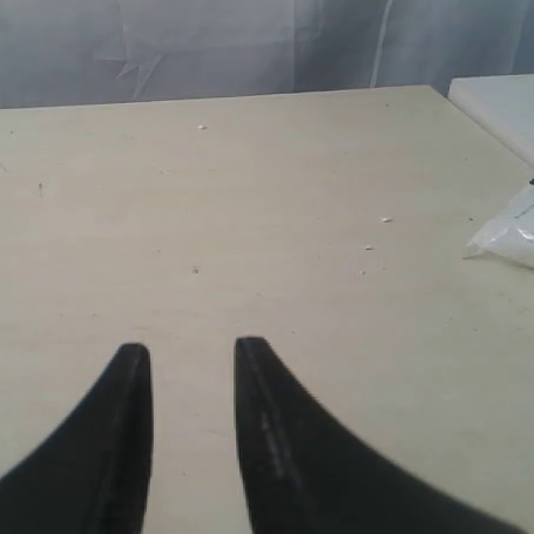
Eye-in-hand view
[request] Does the crumpled plastic bag at x=524, y=230 appear on the left or right relative to the tool tip?
[reply] Easy: right.
[request] how far do I still have to push forward to be even with the crumpled plastic bag at x=524, y=230
[reply] Around 0.276 m forward.
